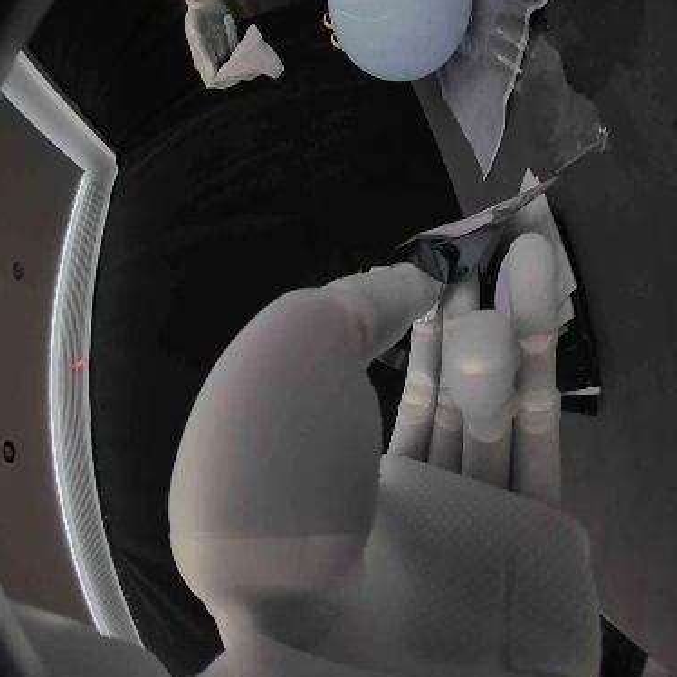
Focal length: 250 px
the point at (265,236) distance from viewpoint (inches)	32.8
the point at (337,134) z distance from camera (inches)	32.6
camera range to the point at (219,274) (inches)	33.5
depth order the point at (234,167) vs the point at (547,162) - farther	point at (234,167)
